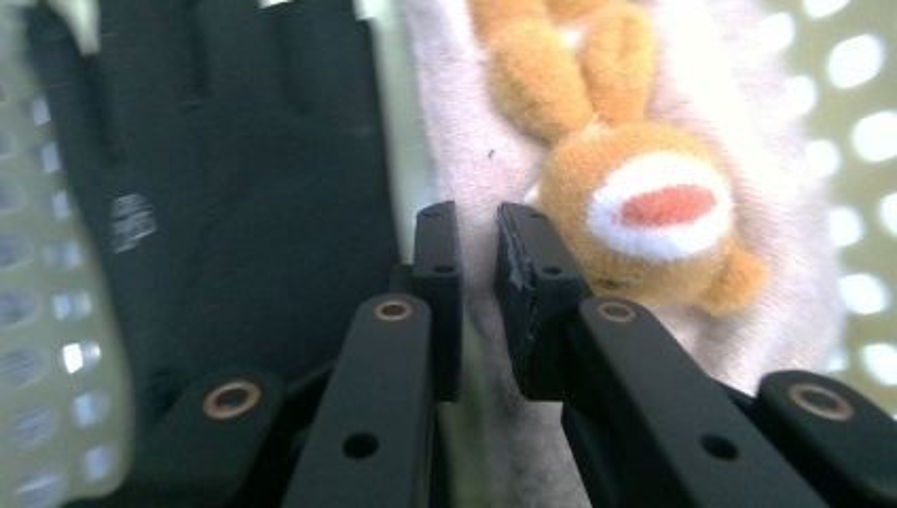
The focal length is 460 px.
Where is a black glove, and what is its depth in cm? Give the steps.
Location: (216, 115)
Edges: (86, 217), (382, 130)
Size in pixels = sqrt((382 - 86)**2 + (217 - 130)**2) = 309 px
Actual size ~ 8.5 cm
Distance from the camera = focal length * actual size / size in pixels = 460 * 8.5 / 309 = 12.7 cm
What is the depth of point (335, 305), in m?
0.115
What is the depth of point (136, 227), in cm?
12.1
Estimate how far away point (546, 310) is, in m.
0.079
